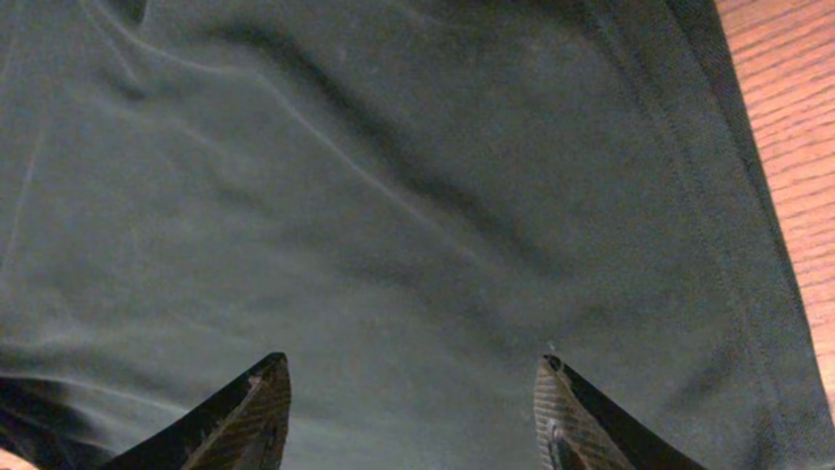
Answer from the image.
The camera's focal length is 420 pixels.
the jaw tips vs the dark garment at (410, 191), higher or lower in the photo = lower
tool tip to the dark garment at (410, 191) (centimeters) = 10.5
